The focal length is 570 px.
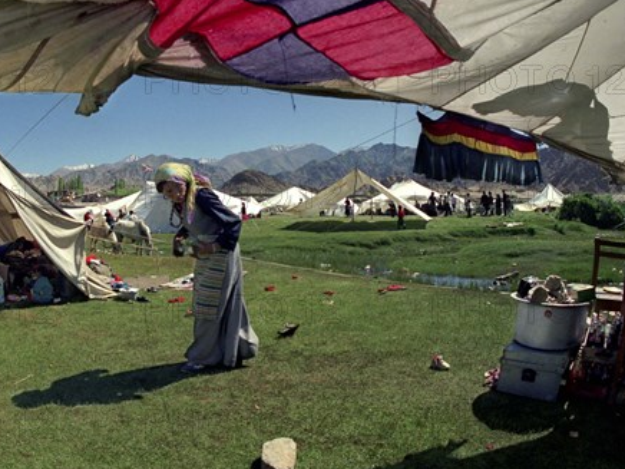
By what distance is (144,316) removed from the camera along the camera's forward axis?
8696mm

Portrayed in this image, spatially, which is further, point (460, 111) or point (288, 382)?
point (288, 382)

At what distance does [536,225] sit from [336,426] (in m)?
23.6

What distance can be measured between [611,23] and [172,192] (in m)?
3.87

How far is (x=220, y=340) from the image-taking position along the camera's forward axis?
5.95 m

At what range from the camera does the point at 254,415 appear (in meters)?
4.77

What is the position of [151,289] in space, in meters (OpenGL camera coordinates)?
(-3.25, -1.10, -11.29)

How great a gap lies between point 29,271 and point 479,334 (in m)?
8.43

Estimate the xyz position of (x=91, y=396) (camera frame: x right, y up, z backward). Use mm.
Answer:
(-2077, -1519, -5229)

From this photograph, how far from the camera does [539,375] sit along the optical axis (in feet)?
15.8

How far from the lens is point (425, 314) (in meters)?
8.03

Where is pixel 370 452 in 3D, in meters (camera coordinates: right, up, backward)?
(0.41, -1.57, -4.11)

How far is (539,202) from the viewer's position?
4803 centimetres

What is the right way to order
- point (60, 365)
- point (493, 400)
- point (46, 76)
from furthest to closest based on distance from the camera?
point (60, 365), point (493, 400), point (46, 76)

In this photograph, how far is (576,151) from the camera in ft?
16.2

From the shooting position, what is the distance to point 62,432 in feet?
14.6

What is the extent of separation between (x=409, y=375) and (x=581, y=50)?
335cm

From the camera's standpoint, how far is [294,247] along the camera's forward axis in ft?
66.3

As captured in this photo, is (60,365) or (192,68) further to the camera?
(60,365)

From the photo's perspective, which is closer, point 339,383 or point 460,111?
point 460,111

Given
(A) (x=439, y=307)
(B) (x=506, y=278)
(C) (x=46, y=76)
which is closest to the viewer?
(C) (x=46, y=76)

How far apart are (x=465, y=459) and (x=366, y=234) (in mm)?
19169

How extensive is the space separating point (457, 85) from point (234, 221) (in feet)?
9.07
